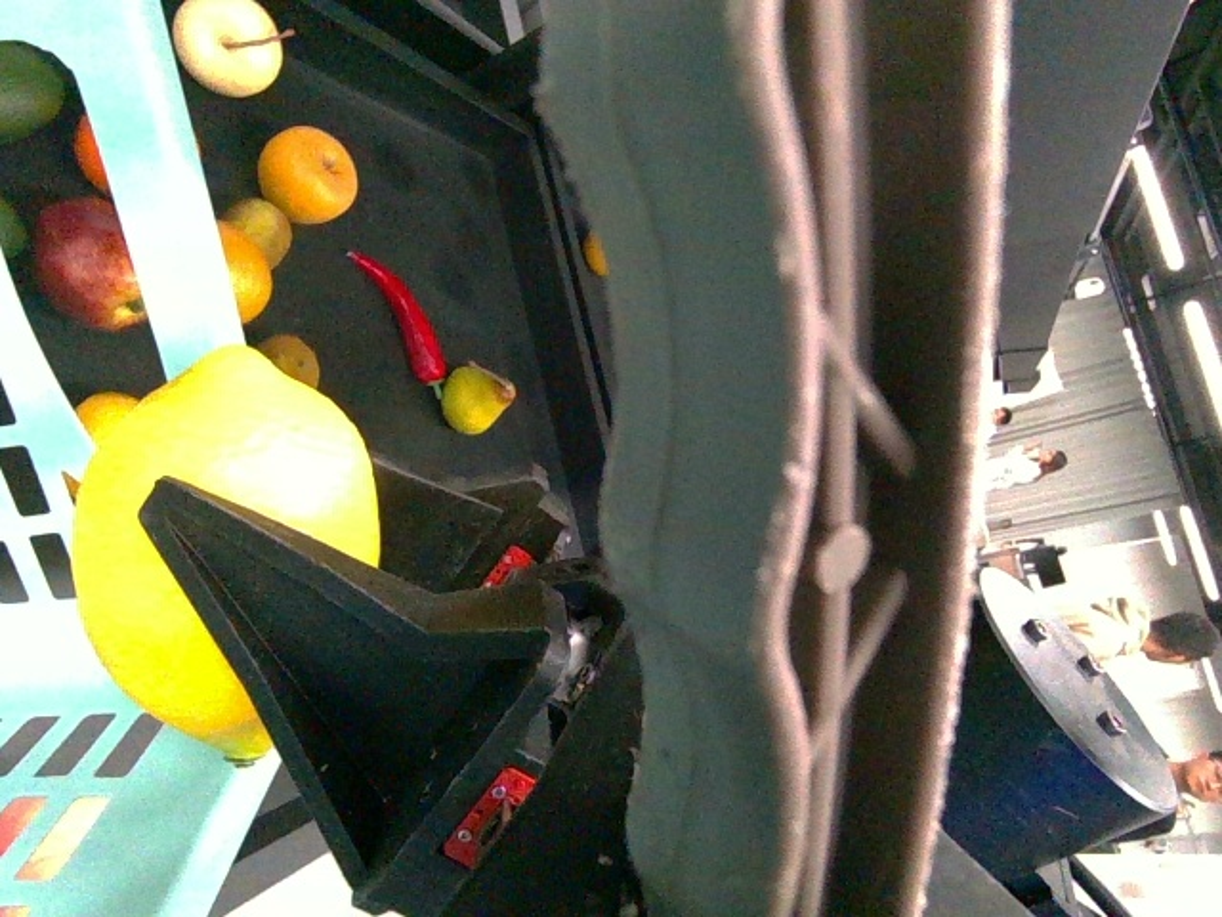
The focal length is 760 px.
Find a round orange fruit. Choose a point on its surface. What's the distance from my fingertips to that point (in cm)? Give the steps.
Where the fingertips would meet: at (675, 626), depth ~ 10.2 cm
Round orange fruit: at (308, 170), depth ~ 63.4 cm
Ahead = object depth - fingertip depth = 63.4 - 10.2 = 53.2 cm
Right of the fingertips ~ -26.1 cm
Down from the fingertips ~ -26.8 cm
Straight-line distance = sqrt(ahead**2 + right**2 + down**2) = sqrt(53.2**2 + (-26.1)**2 + (-26.8)**2) = 65.0 cm
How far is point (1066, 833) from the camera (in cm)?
14.1
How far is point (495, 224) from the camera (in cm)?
100.0
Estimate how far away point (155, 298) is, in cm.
19.3
